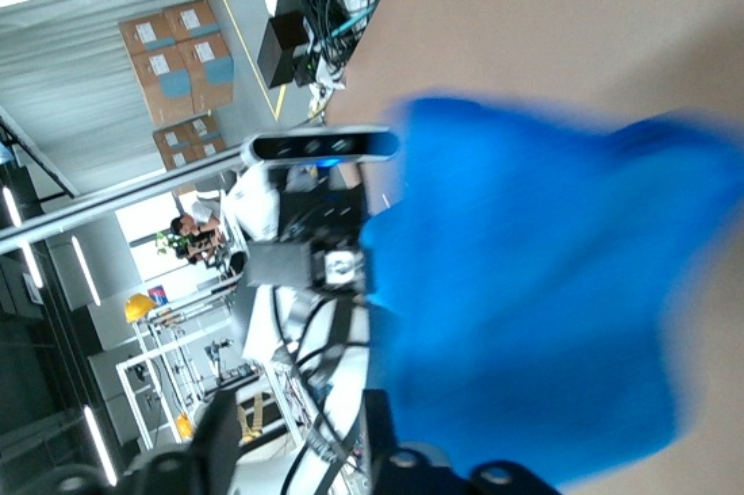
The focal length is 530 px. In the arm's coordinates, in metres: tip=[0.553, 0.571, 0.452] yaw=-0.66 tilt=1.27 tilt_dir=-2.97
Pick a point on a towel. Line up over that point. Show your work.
Towel: pixel (533, 292)
Going straight down, the gripper lands at: (724, 211)
Offset right in the image ~ -0.009 m
Offset up in the image ~ -0.017 m
Image right, in the arm's axes = (cos(yaw), sin(yaw)) = (cos(-0.66), sin(-0.66)) = (0.790, -0.613)
Image up, in the arm's axes = (-sin(yaw), cos(yaw)) = (0.613, 0.790)
Move = offset right * image right + offset up * image up = -0.009 * (0.790, -0.613) + (-0.017) * (0.613, 0.790) = (-0.018, -0.008) m
Target = tip + move = (0.553, 0.571) + (-0.018, -0.008) = (0.535, 0.563) m
Distance to move = sqrt((-0.018)**2 + (-0.008)**2) = 0.01970 m
Lined up before moving (within 0.02 m)? 0.01970 < 0.02, so yes
